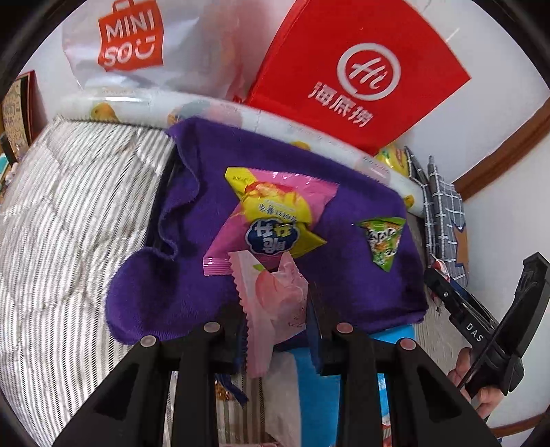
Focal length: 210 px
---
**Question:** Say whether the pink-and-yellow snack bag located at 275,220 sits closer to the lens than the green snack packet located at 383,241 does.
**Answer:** yes

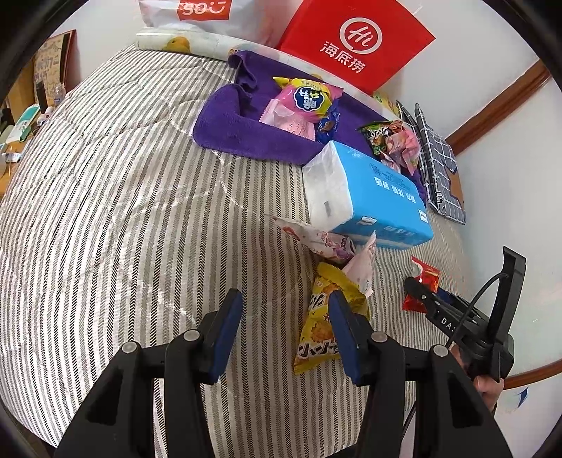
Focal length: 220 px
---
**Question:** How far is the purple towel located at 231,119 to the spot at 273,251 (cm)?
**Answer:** 12.5

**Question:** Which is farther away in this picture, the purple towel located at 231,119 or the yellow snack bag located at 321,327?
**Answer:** purple towel

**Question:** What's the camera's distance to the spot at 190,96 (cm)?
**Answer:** 20.4

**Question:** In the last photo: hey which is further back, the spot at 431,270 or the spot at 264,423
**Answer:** spot at 431,270

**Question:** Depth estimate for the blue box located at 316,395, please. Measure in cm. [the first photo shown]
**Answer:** 10.7

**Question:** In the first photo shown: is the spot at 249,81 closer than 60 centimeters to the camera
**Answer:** yes

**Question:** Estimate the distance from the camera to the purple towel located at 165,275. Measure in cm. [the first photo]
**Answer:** 13.9

